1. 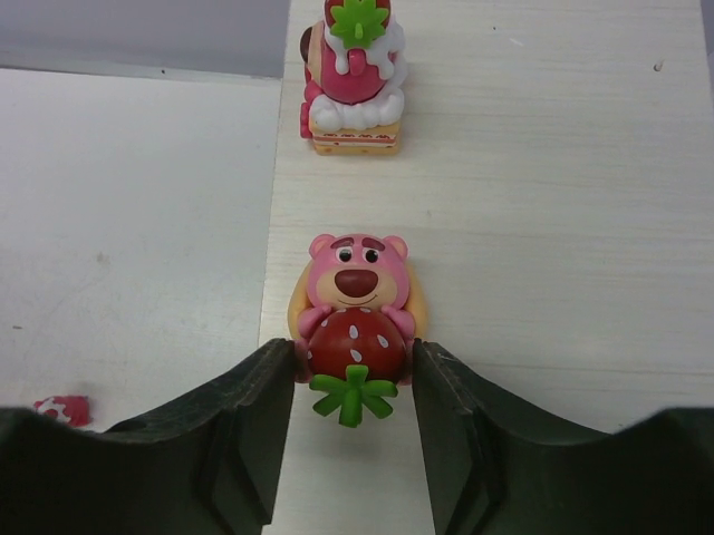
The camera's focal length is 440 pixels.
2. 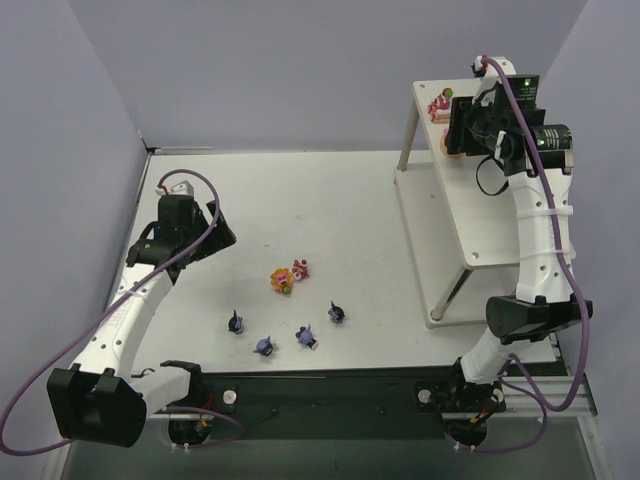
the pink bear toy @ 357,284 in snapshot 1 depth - 14.5 centimetres
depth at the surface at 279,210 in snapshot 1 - 19.2 centimetres
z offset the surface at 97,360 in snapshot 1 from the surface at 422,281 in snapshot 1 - 33.8 centimetres
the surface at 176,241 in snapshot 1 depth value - 55.2 centimetres
